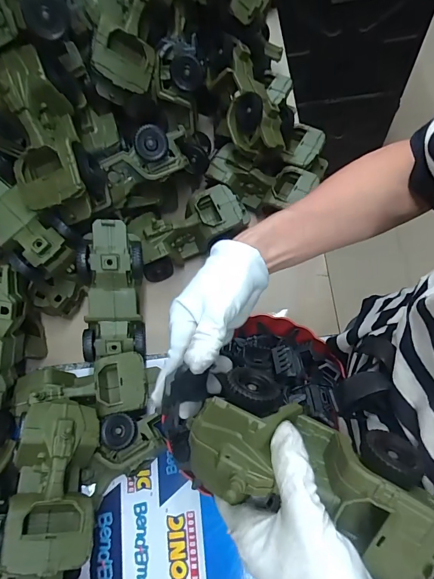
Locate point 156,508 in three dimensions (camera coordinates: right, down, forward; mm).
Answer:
(-80, 293, 469)

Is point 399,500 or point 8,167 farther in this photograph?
point 8,167

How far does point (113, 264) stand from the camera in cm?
49.4

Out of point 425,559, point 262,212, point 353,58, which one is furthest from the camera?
point 353,58

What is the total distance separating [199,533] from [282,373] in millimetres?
240

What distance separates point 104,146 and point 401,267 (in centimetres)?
48.9

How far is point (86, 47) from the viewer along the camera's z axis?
23.17 inches

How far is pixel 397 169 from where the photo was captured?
34.0 cm

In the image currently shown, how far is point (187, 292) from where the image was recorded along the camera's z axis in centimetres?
32.9

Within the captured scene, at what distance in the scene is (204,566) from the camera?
1.432 ft

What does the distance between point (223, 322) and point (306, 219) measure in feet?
0.412

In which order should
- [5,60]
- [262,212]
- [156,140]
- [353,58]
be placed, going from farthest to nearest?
[353,58] > [262,212] > [156,140] > [5,60]

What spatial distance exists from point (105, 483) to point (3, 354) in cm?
20.0

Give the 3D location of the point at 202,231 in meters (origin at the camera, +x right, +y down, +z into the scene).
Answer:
(-0.021, -0.082, 0.571)

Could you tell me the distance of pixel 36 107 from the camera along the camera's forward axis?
0.471 m

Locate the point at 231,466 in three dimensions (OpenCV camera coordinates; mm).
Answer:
(10, 121, 240)

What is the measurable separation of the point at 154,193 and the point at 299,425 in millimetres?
439

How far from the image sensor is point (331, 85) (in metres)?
1.124

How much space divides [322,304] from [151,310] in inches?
10.62

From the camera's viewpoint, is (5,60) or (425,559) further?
(5,60)

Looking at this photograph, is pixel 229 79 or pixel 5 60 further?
pixel 229 79

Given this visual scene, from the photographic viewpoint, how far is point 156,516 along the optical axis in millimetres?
465

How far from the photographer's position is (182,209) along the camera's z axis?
684mm
